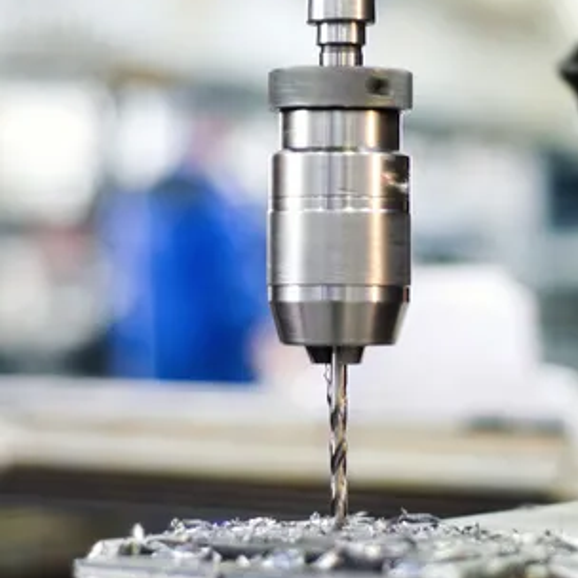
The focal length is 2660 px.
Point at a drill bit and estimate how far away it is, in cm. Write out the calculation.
Position in the image: (339, 436)
Edges: (337, 348), (339, 527)
Span in pixels = √((339 - 337)² + (527 - 348)²) = 179 px
Physical span ≈ 6.2 cm
Distance from the camera = focal length × physical span / span in pixels = 2660 × 6.2 / 179 = 92.1 cm
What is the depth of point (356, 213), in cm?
87.4
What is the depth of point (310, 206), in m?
0.874
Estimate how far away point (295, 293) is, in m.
0.881
